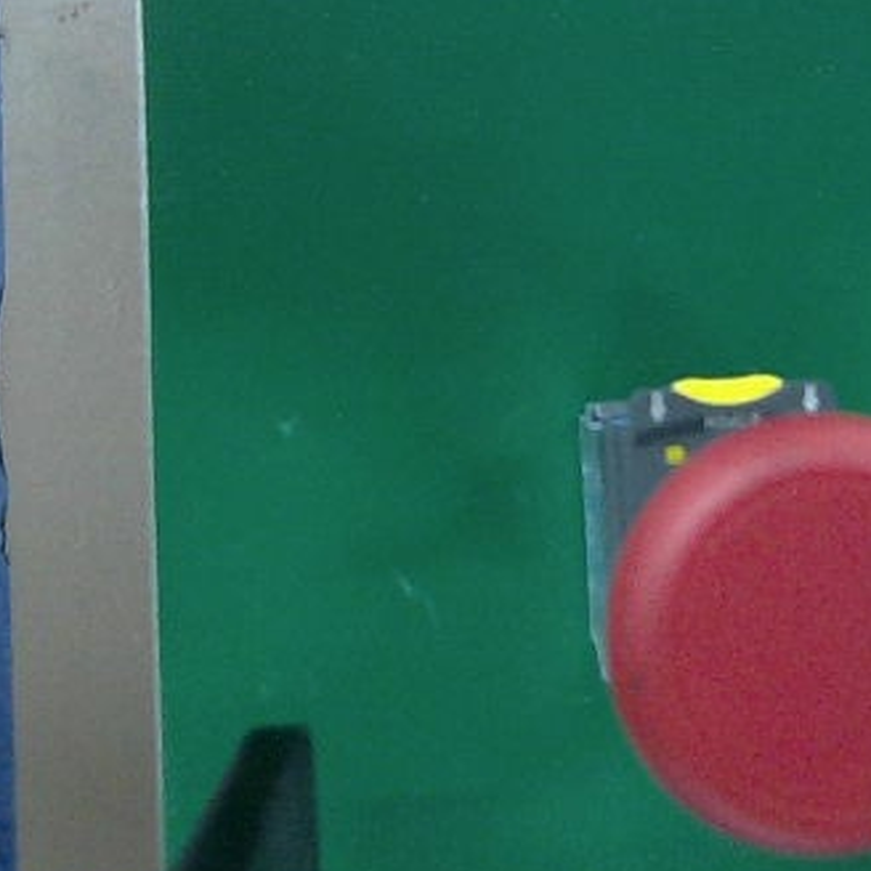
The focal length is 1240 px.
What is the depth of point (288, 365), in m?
0.173
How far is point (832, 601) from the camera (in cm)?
13.6
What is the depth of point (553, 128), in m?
0.177
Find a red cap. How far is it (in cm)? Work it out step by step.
Position in the image: (821, 633)
Opposite edges: (821, 415), (821, 853)
Apparent span = 853 - 415 = 438 px
Actual span ≈ 4.8 cm
Distance from the camera = focal length * actual span / apparent span = 1240 * 4.8 / 438 = 13.6 cm
